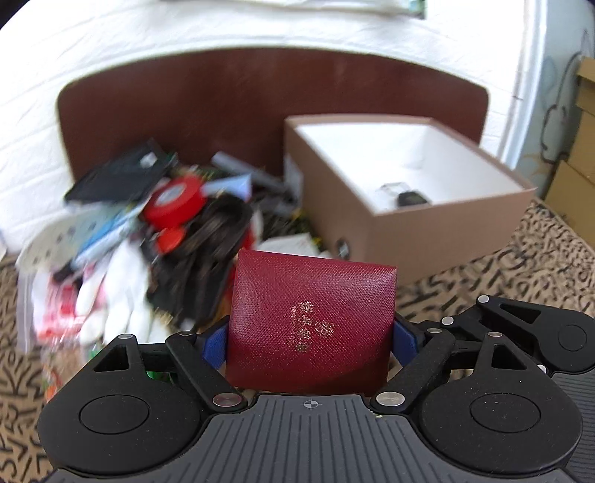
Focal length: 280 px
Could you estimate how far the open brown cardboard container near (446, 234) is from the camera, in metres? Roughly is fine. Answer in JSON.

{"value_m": 0.27}

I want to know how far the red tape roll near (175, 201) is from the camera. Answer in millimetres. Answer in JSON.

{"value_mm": 258}

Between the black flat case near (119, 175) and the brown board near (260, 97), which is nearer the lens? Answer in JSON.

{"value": "black flat case"}

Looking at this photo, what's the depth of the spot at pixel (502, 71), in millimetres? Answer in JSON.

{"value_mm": 492}

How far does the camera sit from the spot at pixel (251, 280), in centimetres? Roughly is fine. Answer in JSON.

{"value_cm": 12}

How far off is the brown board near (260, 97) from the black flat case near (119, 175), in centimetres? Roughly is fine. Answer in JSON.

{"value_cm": 23}

